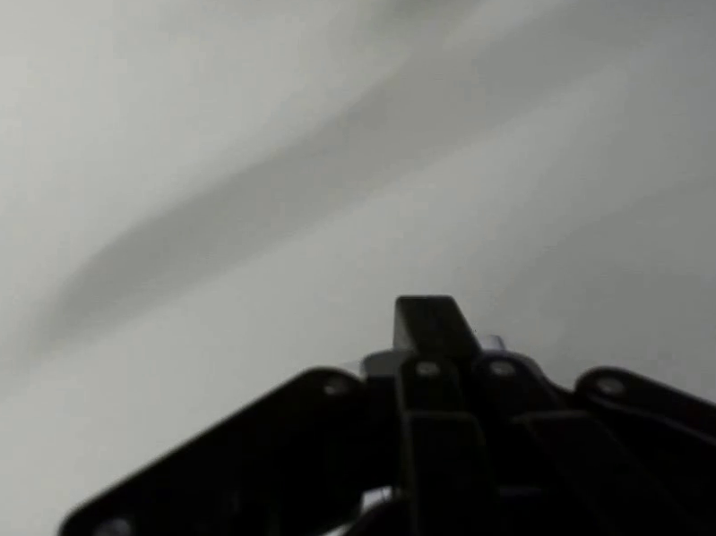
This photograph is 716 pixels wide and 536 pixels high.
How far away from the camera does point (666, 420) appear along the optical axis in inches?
4.50

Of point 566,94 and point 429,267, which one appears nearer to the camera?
point 429,267

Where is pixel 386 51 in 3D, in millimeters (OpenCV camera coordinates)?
(15, -117, 357)

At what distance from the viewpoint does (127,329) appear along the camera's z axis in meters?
0.281

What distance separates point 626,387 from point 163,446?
185 millimetres

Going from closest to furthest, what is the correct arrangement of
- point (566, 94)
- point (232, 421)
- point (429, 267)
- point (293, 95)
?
point (232, 421) < point (429, 267) < point (566, 94) < point (293, 95)

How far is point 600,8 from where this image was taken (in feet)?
1.139

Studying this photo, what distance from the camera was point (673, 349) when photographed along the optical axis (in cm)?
24.6

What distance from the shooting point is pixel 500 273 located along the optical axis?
0.883 feet

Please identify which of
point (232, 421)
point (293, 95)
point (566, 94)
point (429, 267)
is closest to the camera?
point (232, 421)

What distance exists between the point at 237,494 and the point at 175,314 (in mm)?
199

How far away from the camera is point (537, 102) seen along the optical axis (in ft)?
1.036

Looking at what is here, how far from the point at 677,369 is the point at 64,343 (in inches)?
9.67

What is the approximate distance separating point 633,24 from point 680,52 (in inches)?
1.16

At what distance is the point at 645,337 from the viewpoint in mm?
249

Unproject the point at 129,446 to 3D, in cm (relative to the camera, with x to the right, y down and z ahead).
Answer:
(-9.0, 7.1, 25.3)

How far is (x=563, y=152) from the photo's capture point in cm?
29.7

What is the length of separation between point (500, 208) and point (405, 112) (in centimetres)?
7.6

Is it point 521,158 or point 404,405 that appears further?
point 521,158

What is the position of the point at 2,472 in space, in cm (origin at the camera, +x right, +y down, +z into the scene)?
(-14.4, 8.3, 25.5)

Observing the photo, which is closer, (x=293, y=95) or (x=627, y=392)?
(x=627, y=392)

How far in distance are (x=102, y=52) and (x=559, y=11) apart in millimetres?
274

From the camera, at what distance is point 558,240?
273 mm
